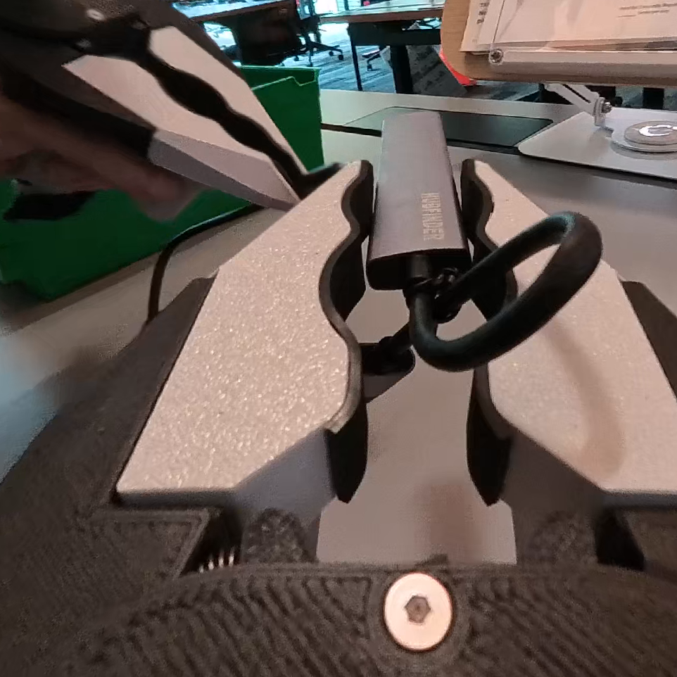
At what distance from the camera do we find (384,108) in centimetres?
74.2

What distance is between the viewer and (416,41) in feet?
6.565

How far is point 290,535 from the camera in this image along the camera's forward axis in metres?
0.065

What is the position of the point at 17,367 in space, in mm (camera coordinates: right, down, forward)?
(-181, 8, 370)

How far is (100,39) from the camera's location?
22.7 centimetres

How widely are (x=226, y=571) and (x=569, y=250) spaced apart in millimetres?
56

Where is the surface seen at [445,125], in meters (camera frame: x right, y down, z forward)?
(0.127, -0.253, 0.615)

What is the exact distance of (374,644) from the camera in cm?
5.4

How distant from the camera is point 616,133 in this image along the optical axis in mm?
480

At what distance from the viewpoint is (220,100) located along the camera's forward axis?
236 millimetres

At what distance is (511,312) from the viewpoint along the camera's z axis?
0.267 feet

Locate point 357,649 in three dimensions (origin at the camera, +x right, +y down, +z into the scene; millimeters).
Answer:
(2, 25, 54)

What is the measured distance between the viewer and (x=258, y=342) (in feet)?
0.280
